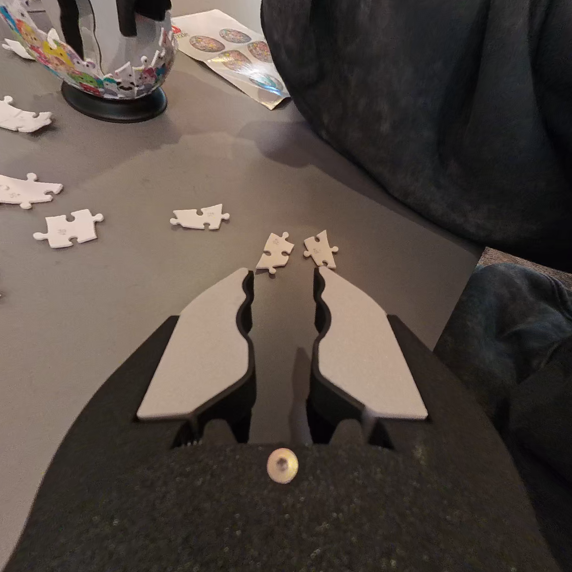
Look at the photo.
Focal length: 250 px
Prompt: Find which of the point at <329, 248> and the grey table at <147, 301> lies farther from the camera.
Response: The point at <329, 248>

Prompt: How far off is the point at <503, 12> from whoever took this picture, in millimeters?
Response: 176 millimeters

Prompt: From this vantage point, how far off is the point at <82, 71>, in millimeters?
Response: 197 millimeters

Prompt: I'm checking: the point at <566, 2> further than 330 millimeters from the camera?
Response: No

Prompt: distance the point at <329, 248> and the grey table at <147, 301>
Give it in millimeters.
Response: 152 millimeters

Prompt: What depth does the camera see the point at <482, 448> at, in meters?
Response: 0.055 meters

